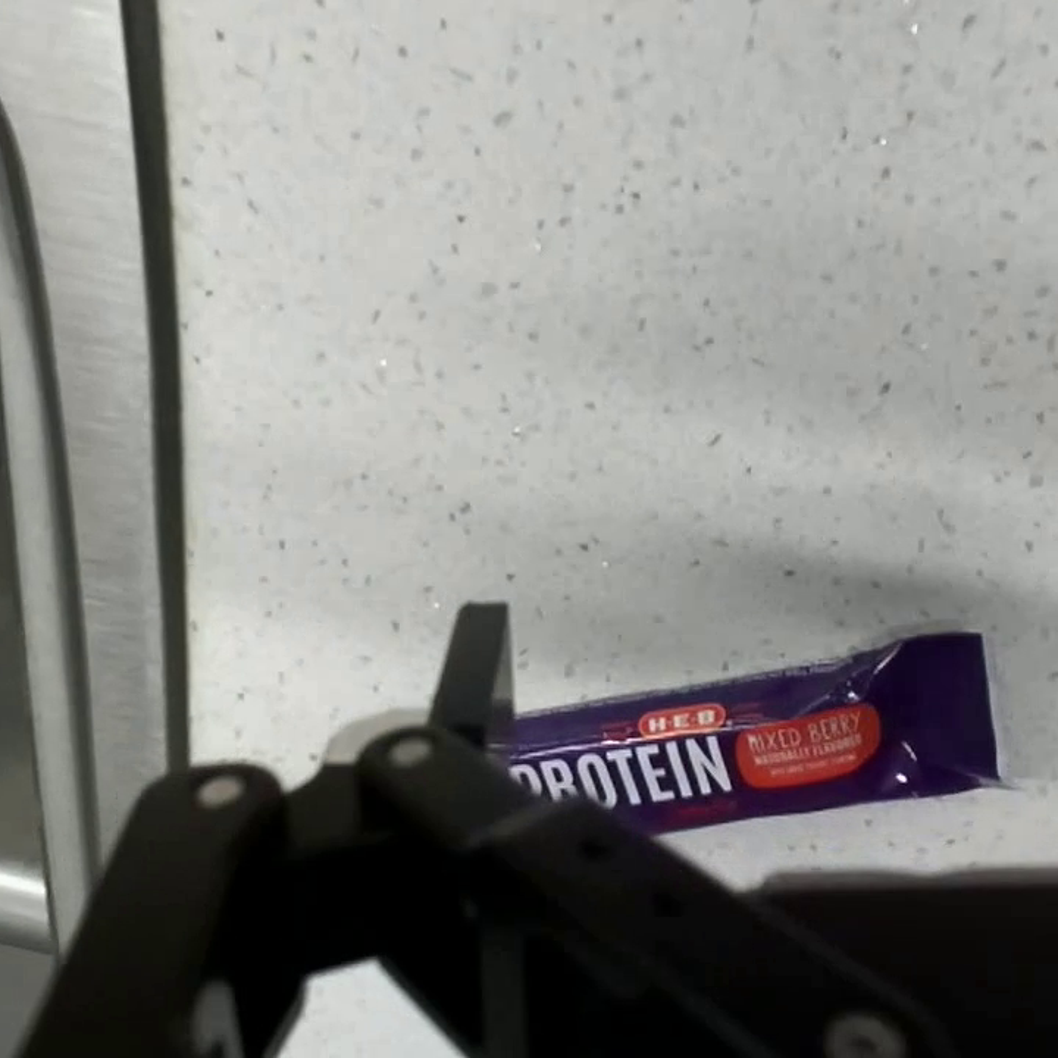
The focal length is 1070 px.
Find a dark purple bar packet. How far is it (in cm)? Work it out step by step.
Pixel: (858, 729)
Endpoints: (737, 678), (762, 815)
Apparent size = sqrt((762 - 737)^2 + (815 - 678)^2) = 139 px
Physical size ≈ 3.5 cm
Distance = focal length * physical size / apparent size = 1070 * 3.5 / 139 = 26.9 cm
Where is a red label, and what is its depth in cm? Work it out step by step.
Pixel: (805, 751)
Endpoints: (740, 767), (879, 732)
Apparent size = sqrt((879 - 740)^2 + (767 - 732)^2) = 143 px
Physical size ≈ 3.5 cm
Distance = focal length * physical size / apparent size = 1070 * 3.5 / 143 = 26.2 cm
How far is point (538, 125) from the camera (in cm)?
22.6
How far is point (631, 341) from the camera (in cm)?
24.4
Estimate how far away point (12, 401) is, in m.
0.277
